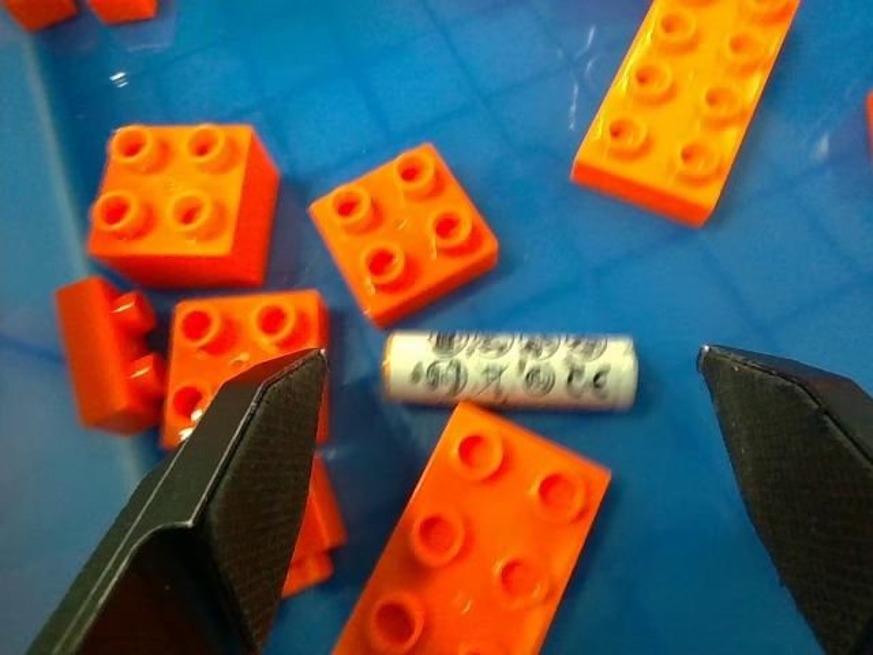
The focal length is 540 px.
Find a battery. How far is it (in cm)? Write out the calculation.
Pixel: (550, 371)
Edge pixels: (382, 367), (637, 373)
Span in the image = sqrt((637 - 382)^2 + (373 - 367)^2) = 255 px
Physical span ≈ 5.1 cm
Distance = focal length * physical span / span in the image = 540 * 5.1 / 255 = 10.8 cm
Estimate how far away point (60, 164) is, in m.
0.14
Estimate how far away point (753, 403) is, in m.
0.09
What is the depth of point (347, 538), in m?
0.10
